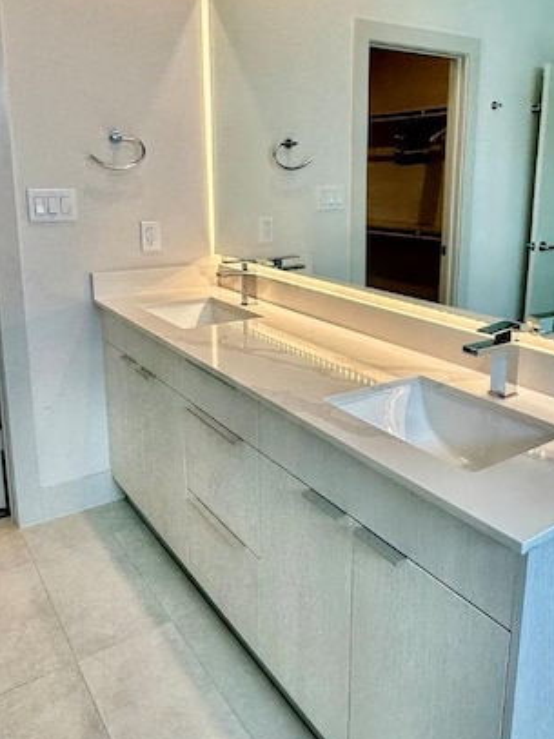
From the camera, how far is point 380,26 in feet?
5.51

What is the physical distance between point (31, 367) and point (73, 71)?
106 cm

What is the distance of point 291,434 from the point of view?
1.32 meters

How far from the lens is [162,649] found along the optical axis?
1884 mm

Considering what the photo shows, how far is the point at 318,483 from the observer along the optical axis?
1.26 metres

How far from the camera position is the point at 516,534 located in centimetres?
84

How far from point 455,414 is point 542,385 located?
0.66ft

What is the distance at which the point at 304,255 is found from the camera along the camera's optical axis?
215cm

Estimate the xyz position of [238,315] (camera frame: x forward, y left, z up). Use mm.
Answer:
(2229, 128, 209)

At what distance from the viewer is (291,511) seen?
4.52 feet

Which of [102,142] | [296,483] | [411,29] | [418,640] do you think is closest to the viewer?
[418,640]

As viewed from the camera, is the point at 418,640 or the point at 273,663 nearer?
the point at 418,640

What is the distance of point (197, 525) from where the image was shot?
189cm

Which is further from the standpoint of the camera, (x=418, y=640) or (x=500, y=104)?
(x=500, y=104)

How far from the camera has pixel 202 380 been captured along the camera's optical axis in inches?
66.0

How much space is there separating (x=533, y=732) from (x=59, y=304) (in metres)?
1.94

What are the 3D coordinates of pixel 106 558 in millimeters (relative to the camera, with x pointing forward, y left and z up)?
(2301, 586, -642)

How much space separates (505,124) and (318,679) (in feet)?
4.39

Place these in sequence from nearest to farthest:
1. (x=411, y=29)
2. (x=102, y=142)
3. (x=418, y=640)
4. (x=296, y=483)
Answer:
(x=418, y=640)
(x=296, y=483)
(x=411, y=29)
(x=102, y=142)

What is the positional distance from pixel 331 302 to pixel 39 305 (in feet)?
3.48

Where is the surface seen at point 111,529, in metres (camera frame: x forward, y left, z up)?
(2.47, 0.61, -0.58)

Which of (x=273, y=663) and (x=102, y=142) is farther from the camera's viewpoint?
(x=102, y=142)

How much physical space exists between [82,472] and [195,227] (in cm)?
107
